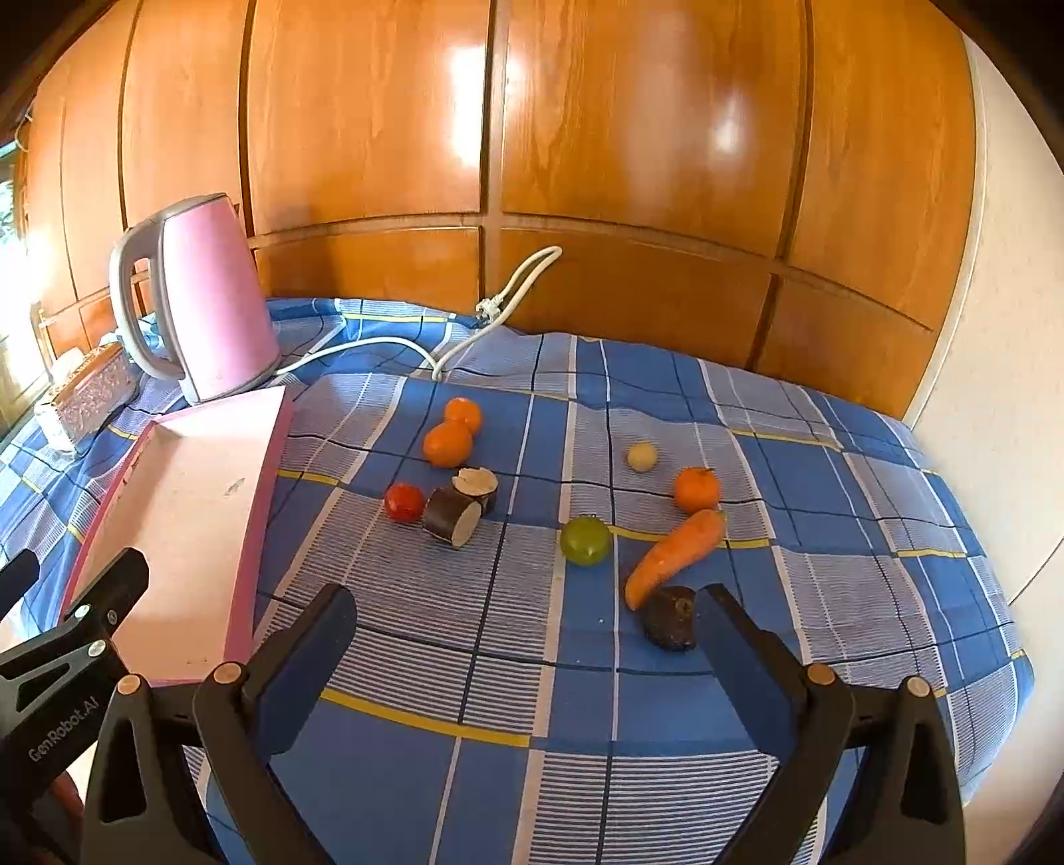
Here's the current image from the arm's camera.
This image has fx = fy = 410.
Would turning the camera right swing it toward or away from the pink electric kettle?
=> away from
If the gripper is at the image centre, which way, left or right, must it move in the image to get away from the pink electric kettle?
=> right
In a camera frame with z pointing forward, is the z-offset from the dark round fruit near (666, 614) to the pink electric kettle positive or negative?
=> positive
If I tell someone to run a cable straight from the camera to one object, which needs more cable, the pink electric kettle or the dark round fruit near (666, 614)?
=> the pink electric kettle
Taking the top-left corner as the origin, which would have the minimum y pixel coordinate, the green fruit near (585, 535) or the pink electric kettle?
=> the pink electric kettle
